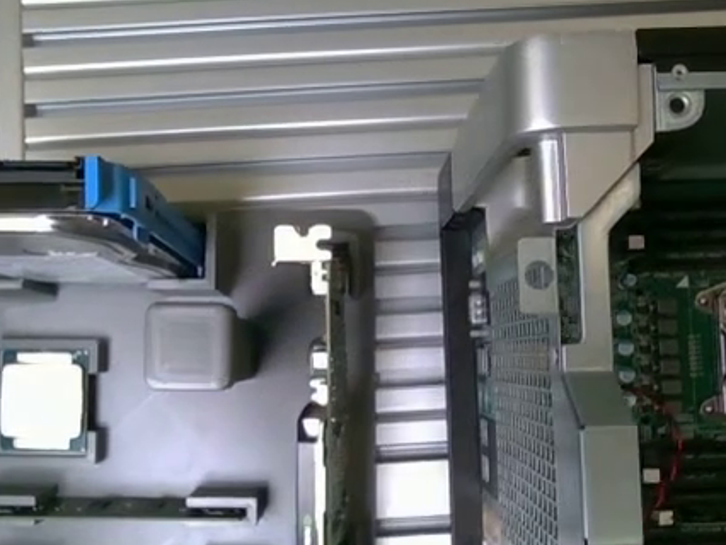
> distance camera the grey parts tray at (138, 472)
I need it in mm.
344
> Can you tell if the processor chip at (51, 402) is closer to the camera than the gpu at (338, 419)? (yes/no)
No
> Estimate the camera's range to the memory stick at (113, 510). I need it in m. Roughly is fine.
0.33
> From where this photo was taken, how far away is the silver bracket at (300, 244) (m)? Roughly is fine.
0.23
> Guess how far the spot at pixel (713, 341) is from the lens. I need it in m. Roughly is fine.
0.35
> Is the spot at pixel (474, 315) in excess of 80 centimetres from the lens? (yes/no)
No
